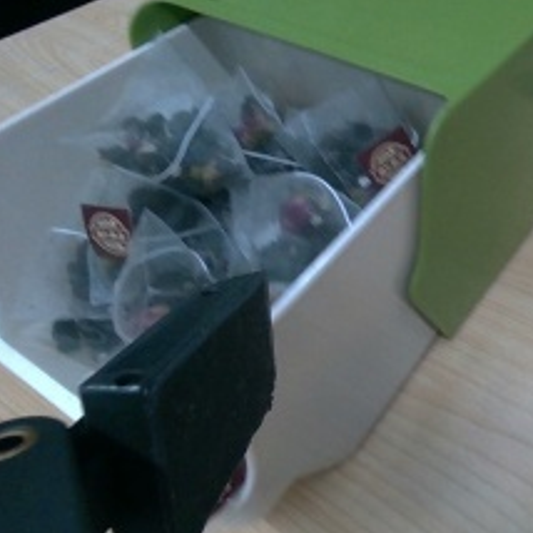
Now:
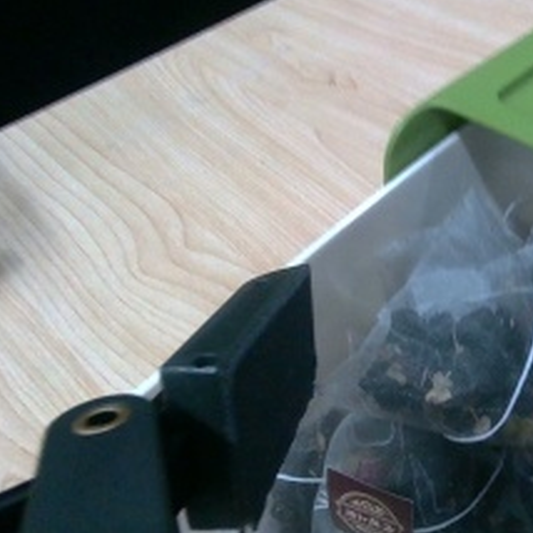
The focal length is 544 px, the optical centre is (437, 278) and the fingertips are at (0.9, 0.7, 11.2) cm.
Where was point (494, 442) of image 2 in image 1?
[190, 184]
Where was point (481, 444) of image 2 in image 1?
[184, 189]
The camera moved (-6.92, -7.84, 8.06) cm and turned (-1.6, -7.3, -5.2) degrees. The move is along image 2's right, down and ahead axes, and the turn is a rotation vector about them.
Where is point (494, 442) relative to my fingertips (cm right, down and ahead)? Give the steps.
Same point in image 1: (190, 184)
Lens distortion: small
With the camera's turn undone = (190, 184) rotated by (1.6, 7.3, 5.2) degrees = (278, 155)
Disparity in y = 155 - 442 = -287 px
Pixels from centre = 155 - 278 = -123 px
Depth = (focal length * move down - pixels from centre * move ahead) / disparity = (544 * (-7.84) - (-123) * 8.06) / (-287) = (-4264.96 - (-991.38)) / (-287) = -3273.58 / (-287) = 11.4 cm
Right of the camera = (x - centre x) * depth / focal length = (494 - 437) * 11.4 / 544 = 1.2 cm
Down from the camera = (y - centre y) * depth / focal length = (442 - 278) * 11.4 / 544 = 3.4 cm
Offset = (right, down, depth) - fingertips = (1.2, 3.4, 11.4) - (0.9, 0.7, 11.2) = (0.3, 2.7, 0.2) cm
Between the fingers? no
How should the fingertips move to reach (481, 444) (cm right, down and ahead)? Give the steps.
Same point in image 1: (184, 189)
Lens distortion: small
With the camera's turn undone = (184, 189) rotated by (1.6, 7.3, 5.2) degrees = (272, 159)
Disparity in y = 159 - 444 = -285 px
Pixels from centre = 159 - 278 = -119 px
Depth = (focal length * move down - pixels from centre * move ahead) / disparity = (544 * (-7.84) - (-119) * 8.06) / (-285) = (-4264.96 - (-959.14)) / (-285) = -3305.82 / (-285) = 11.6 cm
Right of the camera = (x - centre x) * depth / focal length = (481 - 437) * 11.6 / 544 = 0.9 cm
Down from the camera = (y - centre y) * depth / focal length = (444 - 278) * 11.6 / 544 = 3.5 cm
Offset = (right, down, depth) - fingertips = (0.9, 3.5, 11.6) - (0.9, 0.7, 11.2) = (0.0, 2.8, 0.4) cm
Between the fingers? no
